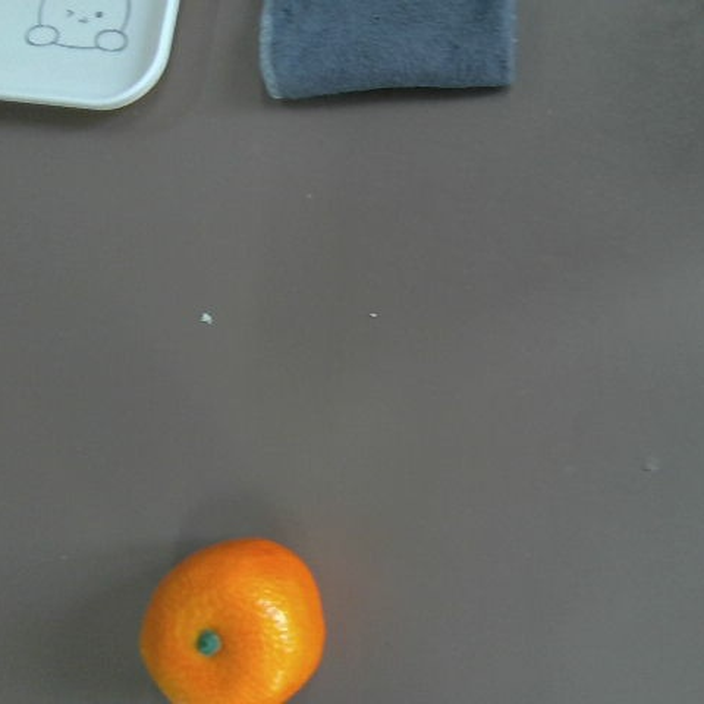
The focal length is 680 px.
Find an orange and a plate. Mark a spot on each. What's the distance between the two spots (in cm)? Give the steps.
Orange: at (232, 634), depth ≈ 25.9 cm
Plate: at (96, 55), depth ≈ 35.6 cm
Offset across the image ≈ 28.2 cm
Depth offset = 35.6 - 25.9 = 9.7 cm
Straight-line distance = √(offset across the image² + depth offset²) = √(28.2² + 9.7²) = 29.8 cm
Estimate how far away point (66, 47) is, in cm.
35.8
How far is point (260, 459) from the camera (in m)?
0.325
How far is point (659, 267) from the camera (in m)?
0.308
